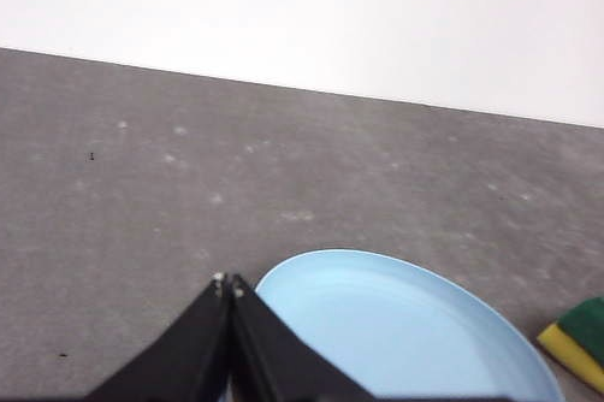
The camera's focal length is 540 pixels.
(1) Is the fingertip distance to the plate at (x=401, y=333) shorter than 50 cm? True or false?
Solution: True.
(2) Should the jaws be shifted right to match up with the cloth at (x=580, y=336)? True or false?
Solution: True.
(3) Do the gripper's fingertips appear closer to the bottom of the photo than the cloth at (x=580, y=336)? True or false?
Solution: False.
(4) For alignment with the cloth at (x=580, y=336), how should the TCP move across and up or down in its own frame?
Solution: Right by 0.256 m and down by 0.173 m.
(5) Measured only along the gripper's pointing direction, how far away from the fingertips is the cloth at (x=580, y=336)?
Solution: 0.219 m.
